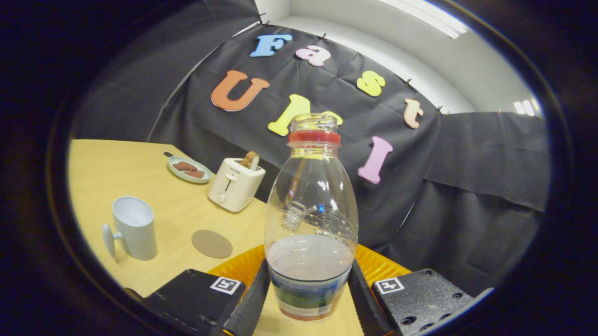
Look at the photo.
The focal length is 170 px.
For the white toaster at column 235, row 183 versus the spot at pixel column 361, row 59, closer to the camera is the white toaster at column 235, row 183.
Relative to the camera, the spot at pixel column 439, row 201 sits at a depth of 750 millimetres.
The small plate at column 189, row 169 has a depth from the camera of 587 millimetres.
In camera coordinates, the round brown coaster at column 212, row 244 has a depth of 303 millimetres.
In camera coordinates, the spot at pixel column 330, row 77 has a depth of 887 millimetres.
